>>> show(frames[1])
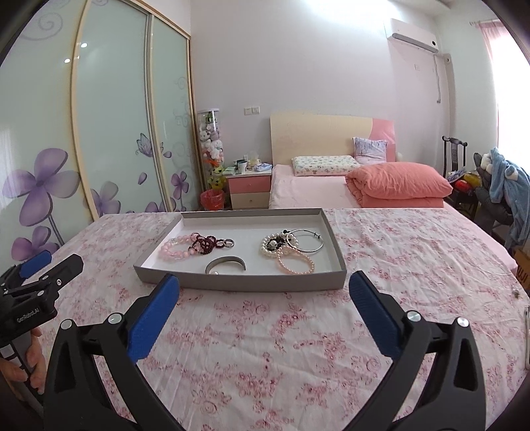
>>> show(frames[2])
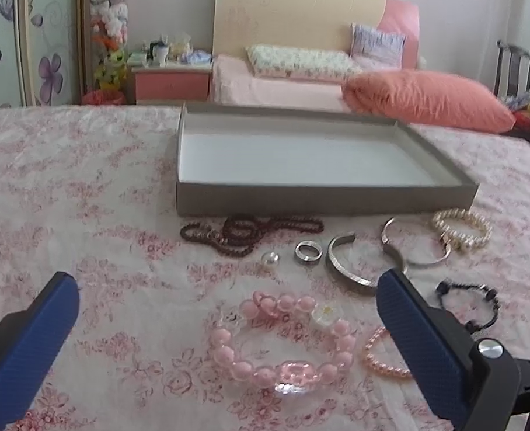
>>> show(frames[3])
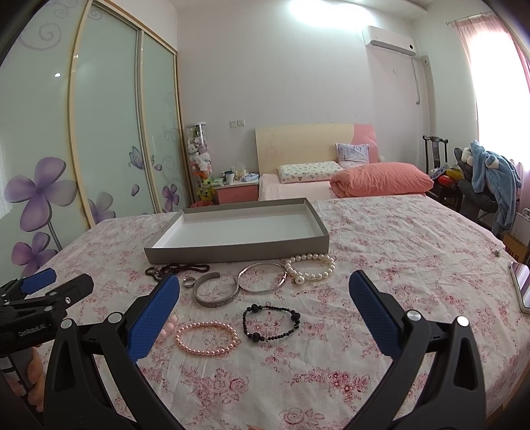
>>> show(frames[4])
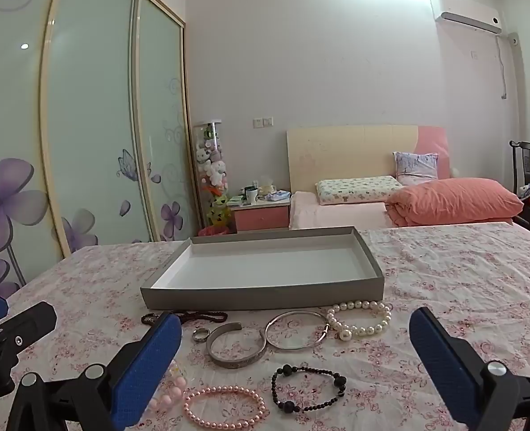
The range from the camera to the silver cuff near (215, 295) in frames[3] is 25.9 centimetres.
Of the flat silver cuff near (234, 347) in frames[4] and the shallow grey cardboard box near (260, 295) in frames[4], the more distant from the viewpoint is the shallow grey cardboard box.
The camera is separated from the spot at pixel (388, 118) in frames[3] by 213.6 centimetres.
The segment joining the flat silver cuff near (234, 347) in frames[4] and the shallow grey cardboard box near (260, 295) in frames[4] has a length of 7.5 centimetres.
